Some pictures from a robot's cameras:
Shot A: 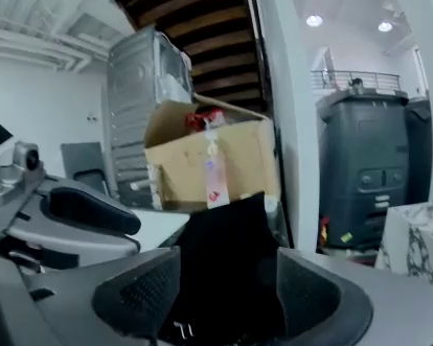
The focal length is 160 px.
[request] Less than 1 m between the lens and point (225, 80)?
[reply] no
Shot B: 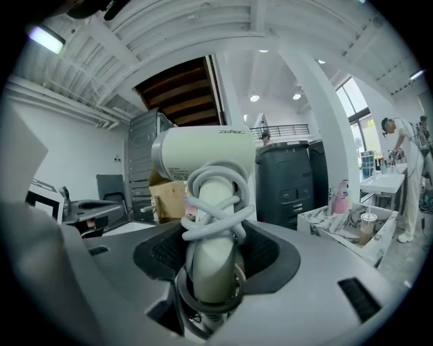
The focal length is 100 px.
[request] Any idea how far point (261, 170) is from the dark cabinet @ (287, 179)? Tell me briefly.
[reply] My estimate is 0.247 m.
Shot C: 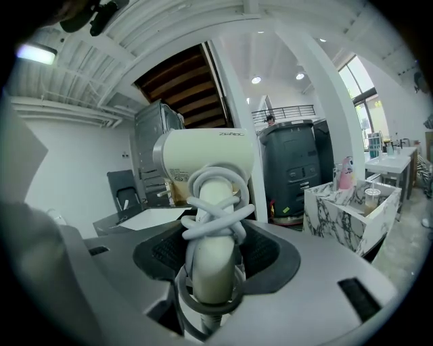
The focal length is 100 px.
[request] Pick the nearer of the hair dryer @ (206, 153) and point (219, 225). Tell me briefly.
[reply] That would be point (219, 225).
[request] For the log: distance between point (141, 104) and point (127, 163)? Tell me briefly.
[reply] I'd say 1.471 m.
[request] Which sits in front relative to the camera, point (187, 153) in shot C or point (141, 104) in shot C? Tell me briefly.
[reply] Point (187, 153) in shot C sits closer.
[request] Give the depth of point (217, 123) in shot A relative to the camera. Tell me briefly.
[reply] The depth is 0.800 m.
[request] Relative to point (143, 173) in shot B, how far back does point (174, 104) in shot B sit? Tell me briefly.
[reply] Just about 0.623 m.
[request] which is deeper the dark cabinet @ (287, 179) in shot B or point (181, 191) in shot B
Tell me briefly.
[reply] The dark cabinet @ (287, 179) in shot B, by depth.
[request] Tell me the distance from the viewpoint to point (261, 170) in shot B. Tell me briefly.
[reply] Depth: 0.933 m.
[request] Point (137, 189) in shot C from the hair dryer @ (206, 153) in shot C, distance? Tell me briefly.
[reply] About 2.874 m apart.
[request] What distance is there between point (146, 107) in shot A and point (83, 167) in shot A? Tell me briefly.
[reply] Roughly 1.729 m in a straight line.
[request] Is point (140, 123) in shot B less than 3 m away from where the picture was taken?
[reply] yes
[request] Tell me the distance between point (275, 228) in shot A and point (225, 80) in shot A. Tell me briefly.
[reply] Best guess: 2.186 m.
